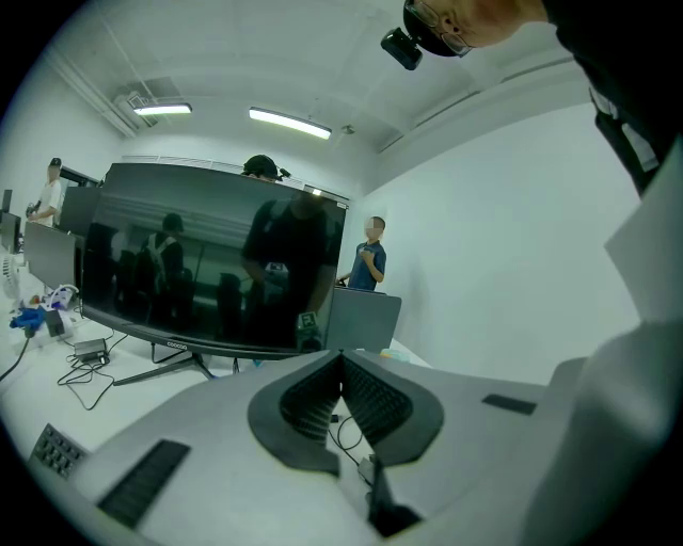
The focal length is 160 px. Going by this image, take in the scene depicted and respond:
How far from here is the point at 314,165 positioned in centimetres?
248.1

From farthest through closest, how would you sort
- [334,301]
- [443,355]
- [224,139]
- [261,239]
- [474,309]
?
[224,139], [443,355], [474,309], [334,301], [261,239]

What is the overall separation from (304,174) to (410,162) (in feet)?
5.613

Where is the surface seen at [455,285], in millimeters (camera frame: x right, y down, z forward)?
(960, 120, 1194)

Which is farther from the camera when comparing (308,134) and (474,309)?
(308,134)

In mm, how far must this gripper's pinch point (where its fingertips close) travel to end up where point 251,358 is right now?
281

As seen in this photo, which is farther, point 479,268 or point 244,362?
point 479,268

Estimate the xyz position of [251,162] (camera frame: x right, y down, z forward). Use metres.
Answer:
(-0.468, -0.565, 0.678)

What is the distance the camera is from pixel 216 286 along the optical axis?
255 millimetres

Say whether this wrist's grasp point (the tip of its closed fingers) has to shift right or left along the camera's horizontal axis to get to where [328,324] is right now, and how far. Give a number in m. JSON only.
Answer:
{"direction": "left", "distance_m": 0.039}

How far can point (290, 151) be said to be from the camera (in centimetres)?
229.6

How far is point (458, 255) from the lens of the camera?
1.191 metres

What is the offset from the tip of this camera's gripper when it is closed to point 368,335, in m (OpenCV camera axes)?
(0.083, 0.163, 0.404)

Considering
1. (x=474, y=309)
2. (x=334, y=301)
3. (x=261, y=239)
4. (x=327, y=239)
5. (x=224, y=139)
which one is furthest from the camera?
(x=224, y=139)

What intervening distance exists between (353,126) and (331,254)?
322.5 cm

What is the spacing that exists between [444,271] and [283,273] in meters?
1.435

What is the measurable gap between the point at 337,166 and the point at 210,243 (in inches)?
118.56

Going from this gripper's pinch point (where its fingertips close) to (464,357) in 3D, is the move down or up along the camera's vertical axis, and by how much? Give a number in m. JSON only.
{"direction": "down", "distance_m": 0.636}

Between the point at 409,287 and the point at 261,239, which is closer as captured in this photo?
the point at 261,239

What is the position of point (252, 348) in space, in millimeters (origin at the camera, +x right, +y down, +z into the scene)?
(-180, 156, 283)

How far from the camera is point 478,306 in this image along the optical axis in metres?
0.988

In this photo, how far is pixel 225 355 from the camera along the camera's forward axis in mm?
253

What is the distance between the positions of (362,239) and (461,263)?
169.8cm

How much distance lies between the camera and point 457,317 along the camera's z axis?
1.133m

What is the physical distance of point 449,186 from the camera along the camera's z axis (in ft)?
4.175

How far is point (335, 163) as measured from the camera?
8.522 feet

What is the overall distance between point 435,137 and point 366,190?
1.527 metres
